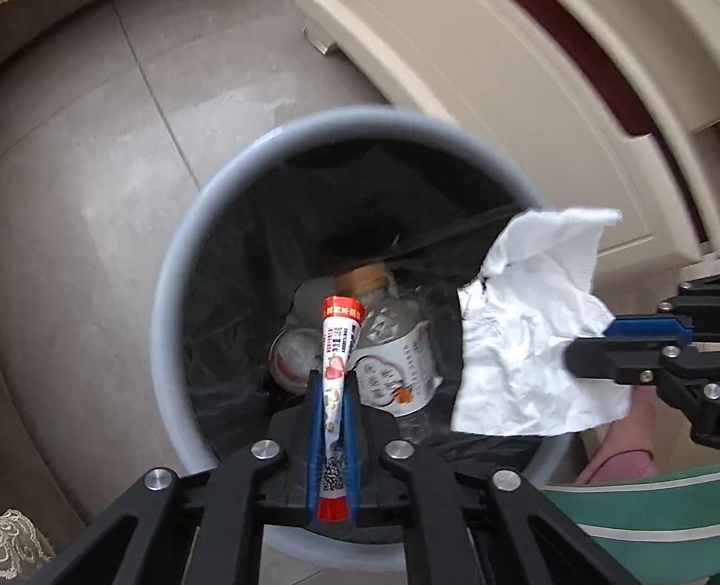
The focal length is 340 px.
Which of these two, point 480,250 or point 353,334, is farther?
point 480,250

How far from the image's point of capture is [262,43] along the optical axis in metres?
0.43

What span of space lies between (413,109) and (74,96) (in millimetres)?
517

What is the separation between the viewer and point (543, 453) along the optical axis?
0.17 meters

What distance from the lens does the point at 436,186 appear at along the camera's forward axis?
0.663ft

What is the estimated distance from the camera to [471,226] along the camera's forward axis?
0.22 meters

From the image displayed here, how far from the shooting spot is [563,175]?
0.941 ft

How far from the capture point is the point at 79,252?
0.31m

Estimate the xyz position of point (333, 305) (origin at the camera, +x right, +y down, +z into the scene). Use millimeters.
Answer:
(-8, 4, 112)

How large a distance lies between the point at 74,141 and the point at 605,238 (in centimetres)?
66.8

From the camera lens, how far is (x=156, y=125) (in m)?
0.36

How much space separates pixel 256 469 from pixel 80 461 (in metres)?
0.40

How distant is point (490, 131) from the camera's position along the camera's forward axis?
33.3cm

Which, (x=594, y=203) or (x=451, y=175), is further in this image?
(x=594, y=203)

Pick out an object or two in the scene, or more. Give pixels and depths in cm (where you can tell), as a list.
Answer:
- pink slipper (631,446)
- tiled floor (70,224): 31.1 cm
- green trouser leg (653,518)
- trash bin (167,313): 11.5 cm
- black bag (231,313)
- white label (392,368): 22.7 cm

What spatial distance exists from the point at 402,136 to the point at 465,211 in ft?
0.22

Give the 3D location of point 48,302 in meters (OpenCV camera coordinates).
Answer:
(-0.376, 0.008, 0.288)

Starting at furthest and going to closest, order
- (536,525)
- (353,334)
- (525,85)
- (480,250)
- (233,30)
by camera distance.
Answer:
1. (233,30)
2. (525,85)
3. (480,250)
4. (353,334)
5. (536,525)
